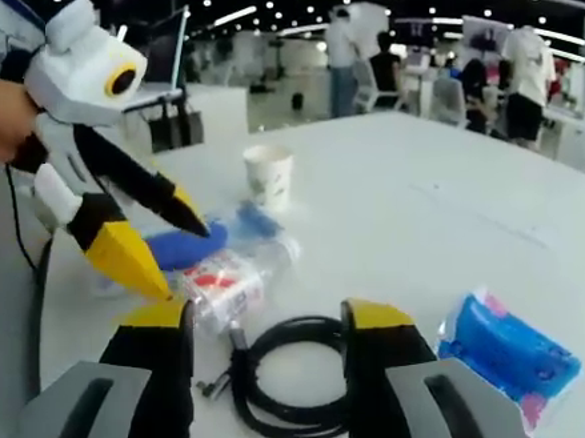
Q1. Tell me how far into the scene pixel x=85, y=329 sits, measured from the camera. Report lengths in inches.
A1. 7.8 in

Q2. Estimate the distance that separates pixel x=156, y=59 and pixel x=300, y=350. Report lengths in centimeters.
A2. 91.8 cm

